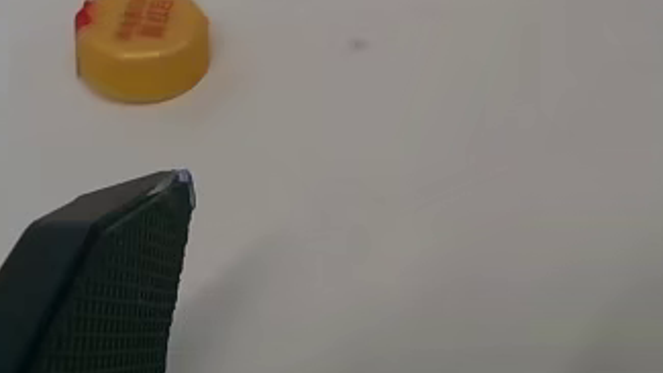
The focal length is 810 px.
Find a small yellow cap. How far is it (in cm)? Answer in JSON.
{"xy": [139, 33], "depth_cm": 17.3}
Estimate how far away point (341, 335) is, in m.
0.139
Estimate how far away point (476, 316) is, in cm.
14.3
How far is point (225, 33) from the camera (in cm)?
19.8
